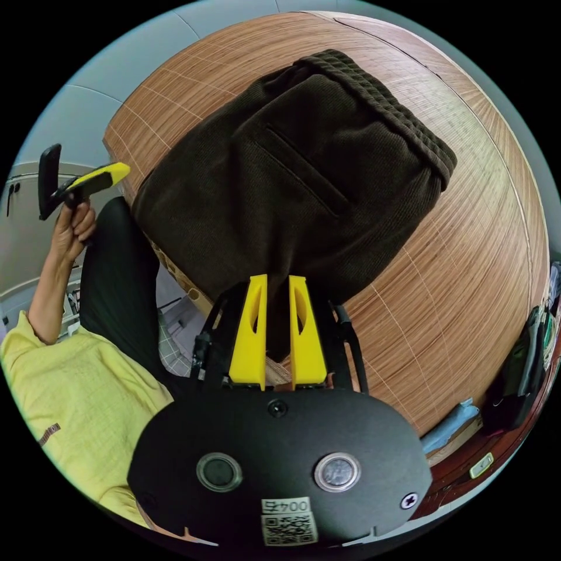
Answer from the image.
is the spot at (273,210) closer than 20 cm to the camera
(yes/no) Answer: Yes
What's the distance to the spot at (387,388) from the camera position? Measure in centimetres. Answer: About 22.4 cm.
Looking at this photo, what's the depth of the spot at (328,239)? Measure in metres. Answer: Roughly 0.136 m from the viewpoint.
